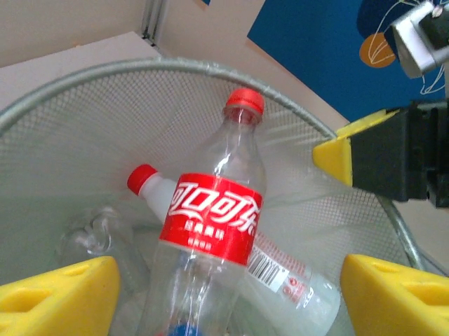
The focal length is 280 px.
Operator: Which half of a non-mirrored copy of this photo contains the white bottle at x=295, y=297, right or left?
Robot: right
Operator: If the white bottle at x=295, y=297 were pushed directly away from the red-labelled bottle at x=206, y=238, would it move to the left or right in the image?
Robot: right
Operator: If you slide a sheet of paper down over the printed photo from its top edge, which of the white bottle at x=295, y=297 or the red-labelled bottle at x=206, y=238 gets hidden first?
Robot: the red-labelled bottle
